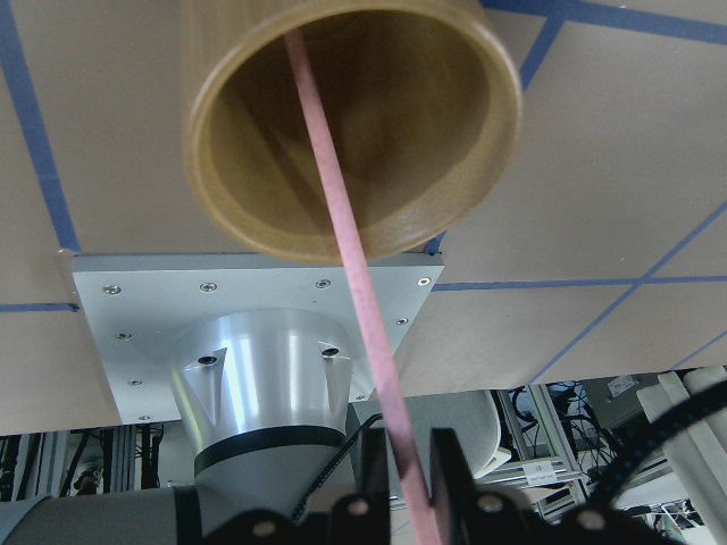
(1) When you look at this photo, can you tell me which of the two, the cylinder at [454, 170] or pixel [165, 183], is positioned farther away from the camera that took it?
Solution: pixel [165, 183]
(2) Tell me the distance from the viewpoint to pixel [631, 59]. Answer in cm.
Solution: roughly 28.0 cm
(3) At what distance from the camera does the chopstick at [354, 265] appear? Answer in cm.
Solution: roughly 15.1 cm
